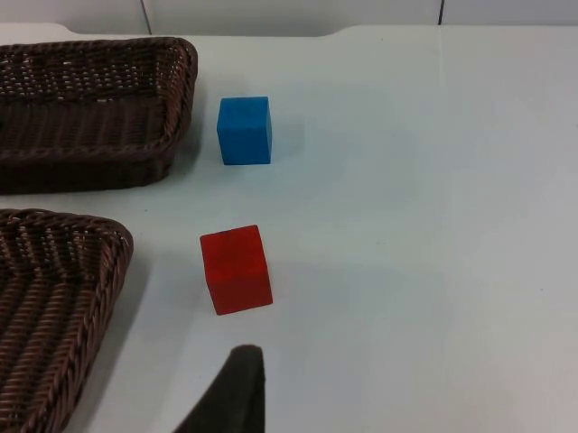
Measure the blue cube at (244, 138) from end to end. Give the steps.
Real span: about 6.7 cm
Edges: (243, 97), (245, 164)
Span in pixels = sqrt((245 - 243)^2 + (164 - 97)^2) = 67 px
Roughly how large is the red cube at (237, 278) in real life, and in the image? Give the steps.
Real span: about 6.6 cm
Edges: (228, 231), (244, 309)
Span in pixels = sqrt((244 - 228)^2 + (309 - 231)^2) = 80 px
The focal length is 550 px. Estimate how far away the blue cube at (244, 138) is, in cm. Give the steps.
Distance = focal length * real span / span in pixels = 550 * 6.7 / 67 = 55.0 cm
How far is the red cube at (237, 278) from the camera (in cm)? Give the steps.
Distance = focal length * real span / span in pixels = 550 * 6.6 / 80 = 45.4 cm
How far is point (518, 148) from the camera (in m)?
0.564
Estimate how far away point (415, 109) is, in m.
0.615
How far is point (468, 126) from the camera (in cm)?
59.1
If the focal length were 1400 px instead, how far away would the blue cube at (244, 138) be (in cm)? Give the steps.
Distance = focal length * real span / span in pixels = 1400 * 6.7 / 67 = 140.0 cm
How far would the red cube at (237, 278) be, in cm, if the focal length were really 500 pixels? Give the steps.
Distance = focal length * real span / span in pixels = 500 * 6.6 / 80 = 41.2 cm
